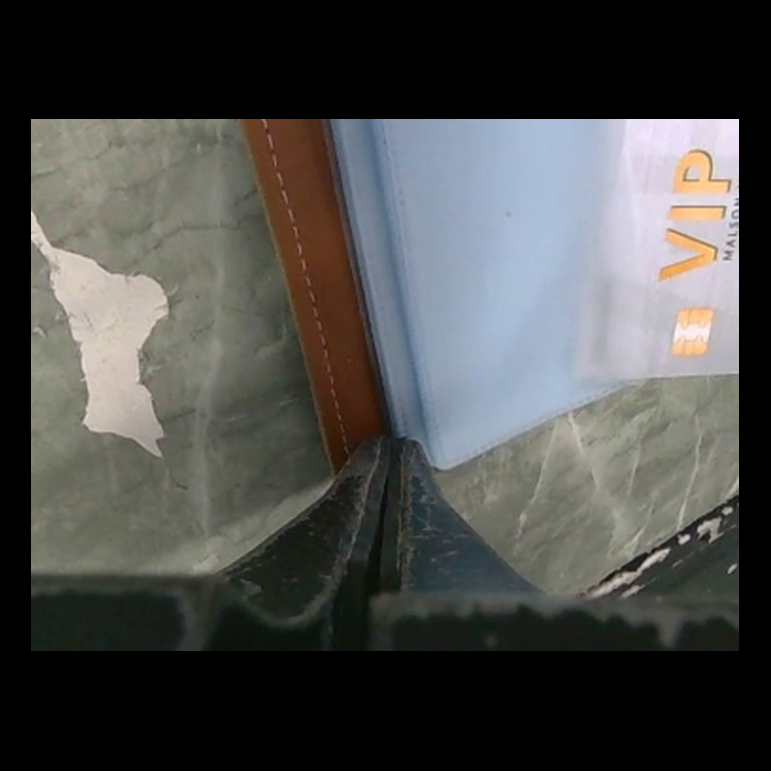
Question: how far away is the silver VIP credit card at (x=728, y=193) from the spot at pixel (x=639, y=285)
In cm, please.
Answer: 2.5 centimetres

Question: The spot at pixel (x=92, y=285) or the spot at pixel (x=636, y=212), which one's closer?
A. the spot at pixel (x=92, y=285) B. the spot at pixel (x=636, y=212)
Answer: A

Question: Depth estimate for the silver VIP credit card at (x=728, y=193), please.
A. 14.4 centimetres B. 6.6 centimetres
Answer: A

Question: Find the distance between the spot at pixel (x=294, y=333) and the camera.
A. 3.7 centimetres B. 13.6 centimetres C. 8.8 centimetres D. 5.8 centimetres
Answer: B

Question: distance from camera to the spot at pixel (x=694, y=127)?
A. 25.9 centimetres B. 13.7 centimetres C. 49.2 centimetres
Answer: B

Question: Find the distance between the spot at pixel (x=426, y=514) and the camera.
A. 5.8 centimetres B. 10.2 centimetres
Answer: B

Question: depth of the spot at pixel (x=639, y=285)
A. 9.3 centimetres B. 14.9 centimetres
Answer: B

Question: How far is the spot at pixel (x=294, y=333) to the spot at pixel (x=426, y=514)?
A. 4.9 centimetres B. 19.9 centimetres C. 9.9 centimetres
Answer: A

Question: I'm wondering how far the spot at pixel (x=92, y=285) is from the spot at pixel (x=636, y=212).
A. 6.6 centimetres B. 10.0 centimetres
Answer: B

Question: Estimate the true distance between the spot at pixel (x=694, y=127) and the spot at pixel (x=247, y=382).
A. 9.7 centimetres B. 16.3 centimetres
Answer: A

